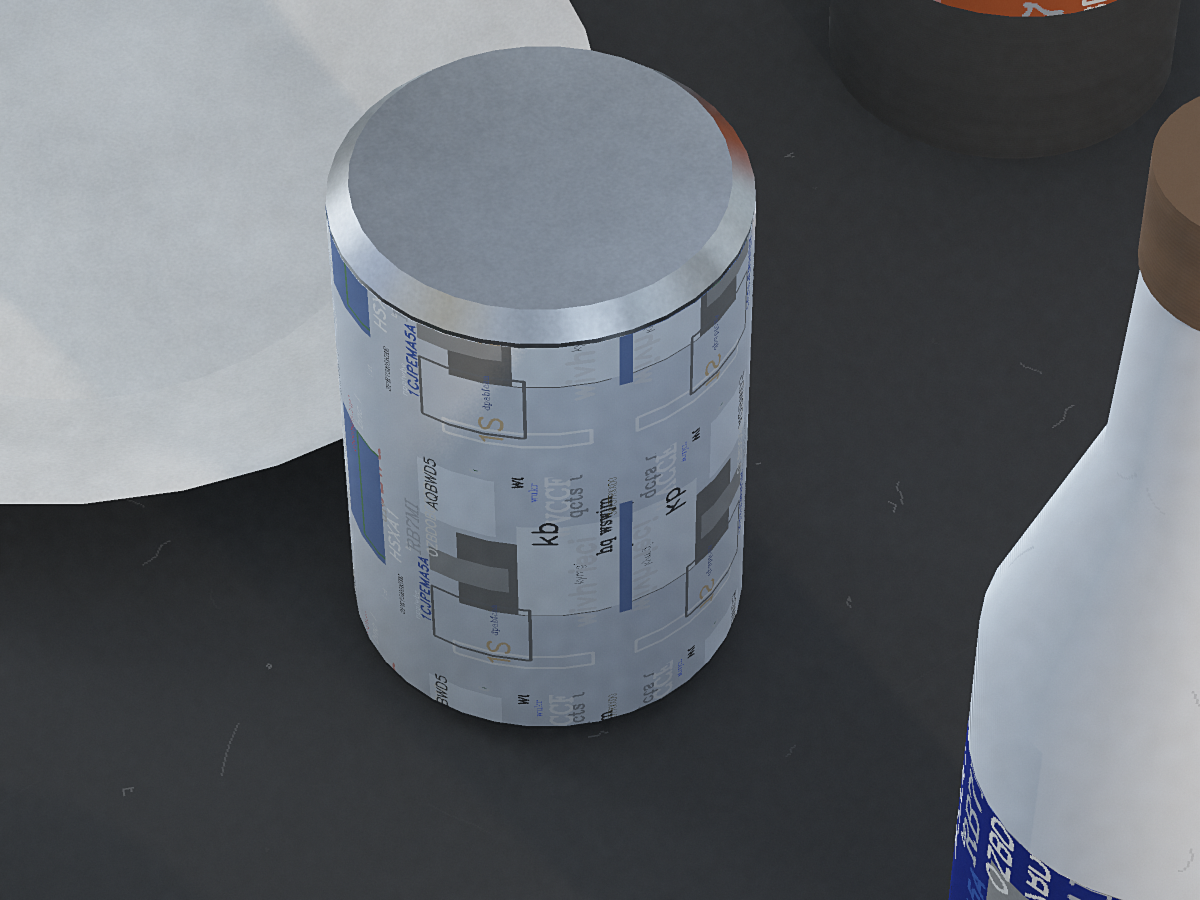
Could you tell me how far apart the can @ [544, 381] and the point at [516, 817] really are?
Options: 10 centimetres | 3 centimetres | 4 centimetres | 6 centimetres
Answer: 10 centimetres
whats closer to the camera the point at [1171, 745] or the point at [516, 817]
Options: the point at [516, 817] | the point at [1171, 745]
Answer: the point at [1171, 745]
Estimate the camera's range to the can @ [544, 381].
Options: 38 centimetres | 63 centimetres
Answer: 63 centimetres
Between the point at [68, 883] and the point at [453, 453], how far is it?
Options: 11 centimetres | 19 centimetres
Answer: 11 centimetres
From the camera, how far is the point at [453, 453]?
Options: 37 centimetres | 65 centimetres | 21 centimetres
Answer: 65 centimetres
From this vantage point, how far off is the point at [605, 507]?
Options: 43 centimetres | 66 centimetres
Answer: 66 centimetres
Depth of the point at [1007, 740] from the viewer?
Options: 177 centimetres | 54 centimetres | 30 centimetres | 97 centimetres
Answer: 54 centimetres
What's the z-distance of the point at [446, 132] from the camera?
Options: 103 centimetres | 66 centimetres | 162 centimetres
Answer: 66 centimetres
